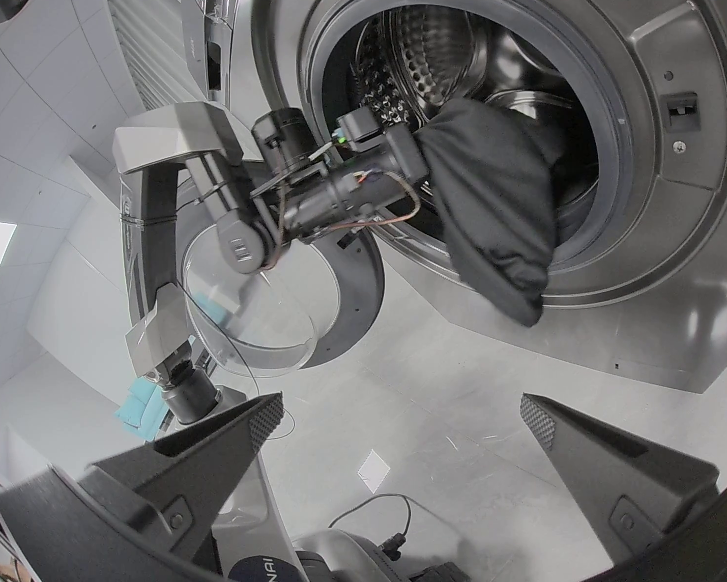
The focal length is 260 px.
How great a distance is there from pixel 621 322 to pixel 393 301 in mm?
772

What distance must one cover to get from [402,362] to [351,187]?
2.078ft

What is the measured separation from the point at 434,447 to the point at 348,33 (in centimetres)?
70.2

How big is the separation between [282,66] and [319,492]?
977 mm

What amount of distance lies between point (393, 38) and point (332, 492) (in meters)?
1.111

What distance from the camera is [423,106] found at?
468 millimetres

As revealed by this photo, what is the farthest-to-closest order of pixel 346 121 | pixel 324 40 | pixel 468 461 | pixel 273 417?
pixel 468 461, pixel 346 121, pixel 324 40, pixel 273 417

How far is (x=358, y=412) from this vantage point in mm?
768

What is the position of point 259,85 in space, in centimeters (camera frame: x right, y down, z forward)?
(-13.5, -24.5, 24.5)

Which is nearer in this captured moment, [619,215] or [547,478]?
[619,215]

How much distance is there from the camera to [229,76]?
0.255 metres

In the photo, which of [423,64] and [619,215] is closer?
[619,215]

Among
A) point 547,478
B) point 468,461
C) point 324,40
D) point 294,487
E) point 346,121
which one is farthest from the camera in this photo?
point 294,487

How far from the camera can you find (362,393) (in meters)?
0.803

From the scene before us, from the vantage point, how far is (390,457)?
593 mm

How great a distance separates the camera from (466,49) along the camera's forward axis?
28.8 centimetres

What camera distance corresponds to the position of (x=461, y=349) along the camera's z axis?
2.058ft

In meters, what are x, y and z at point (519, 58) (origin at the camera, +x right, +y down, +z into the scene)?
(0.228, -0.350, 0.247)

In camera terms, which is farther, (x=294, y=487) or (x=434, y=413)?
(x=294, y=487)

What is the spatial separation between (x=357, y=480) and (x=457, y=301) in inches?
21.86

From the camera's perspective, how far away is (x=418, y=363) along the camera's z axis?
711 millimetres

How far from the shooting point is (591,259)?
180mm

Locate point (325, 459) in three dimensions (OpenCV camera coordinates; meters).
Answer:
(-0.132, 0.540, 0.747)
